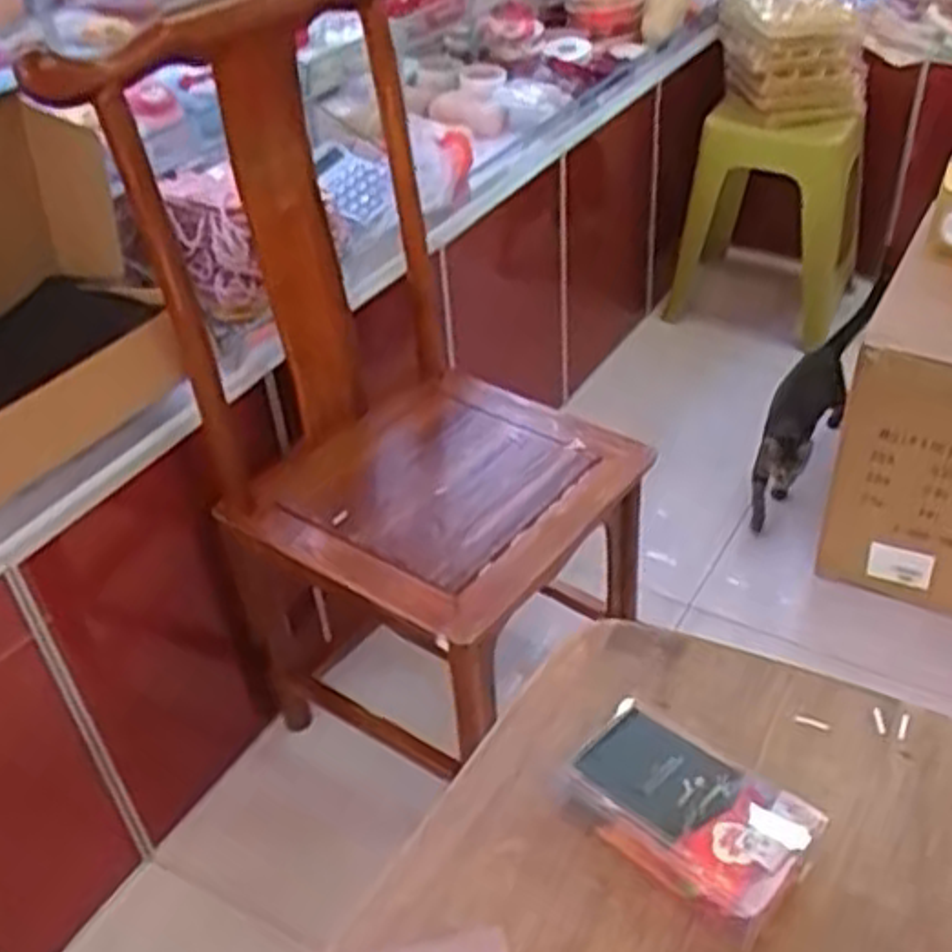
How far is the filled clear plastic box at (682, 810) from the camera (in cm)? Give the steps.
Endpoints: (578, 749), (792, 879)
Physical size: about 15.1 cm
Apparent size = sqrt((792 - 578)^2 + (879 - 749)^2) = 250 px
Focal length: about 1060 px
Distance from the camera = focal length * physical size / apparent size = 1060 * 15.1 / 250 = 64.0 cm
